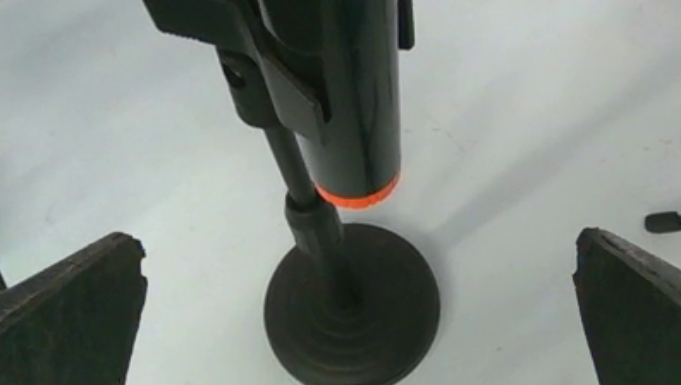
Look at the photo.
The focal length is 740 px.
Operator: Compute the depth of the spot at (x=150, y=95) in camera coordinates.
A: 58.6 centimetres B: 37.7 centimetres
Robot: A
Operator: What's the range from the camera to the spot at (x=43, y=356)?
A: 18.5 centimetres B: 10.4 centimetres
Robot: B
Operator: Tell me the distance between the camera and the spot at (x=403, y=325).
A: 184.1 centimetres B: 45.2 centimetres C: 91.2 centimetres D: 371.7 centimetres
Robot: B
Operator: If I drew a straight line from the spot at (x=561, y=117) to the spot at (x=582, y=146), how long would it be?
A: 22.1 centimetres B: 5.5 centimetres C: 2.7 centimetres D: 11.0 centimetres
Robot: C
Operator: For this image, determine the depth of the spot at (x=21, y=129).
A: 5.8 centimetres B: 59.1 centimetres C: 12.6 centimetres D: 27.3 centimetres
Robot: B
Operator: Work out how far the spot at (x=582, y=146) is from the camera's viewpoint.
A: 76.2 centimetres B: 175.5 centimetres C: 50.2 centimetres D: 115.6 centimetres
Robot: C
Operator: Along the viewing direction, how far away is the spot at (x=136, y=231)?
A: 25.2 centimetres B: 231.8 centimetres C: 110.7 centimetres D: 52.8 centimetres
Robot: D
